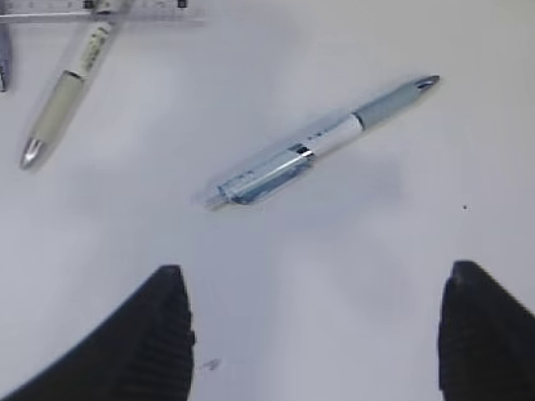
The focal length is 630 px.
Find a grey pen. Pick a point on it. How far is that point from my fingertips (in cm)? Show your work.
Where the fingertips would meet: pixel (313, 280), depth ≈ 12.1 cm
Grey pen: pixel (263, 178), depth ≈ 33.0 cm
Forward = object depth − fingertip depth = 33.0 − 12.1 = 20.9 cm
Right of the fingertips ≈ -2.8 cm
Down from the fingertips ≈ -0.9 cm
Straight-line distance = √(forward² + right² + down²) = √(20.9² + (-2.8)² + (-0.9)²) = 21.1 cm
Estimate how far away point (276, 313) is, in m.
0.320
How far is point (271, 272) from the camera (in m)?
0.326
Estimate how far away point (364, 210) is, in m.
0.339
